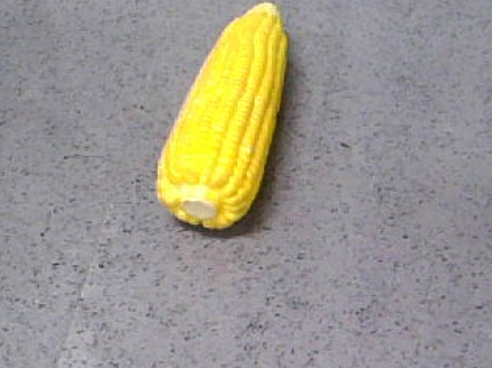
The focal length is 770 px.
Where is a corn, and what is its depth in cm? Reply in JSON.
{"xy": [216, 152], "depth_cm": 36.5}
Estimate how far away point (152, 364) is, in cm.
33.6
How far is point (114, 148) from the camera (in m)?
0.433
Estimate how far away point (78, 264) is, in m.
0.375
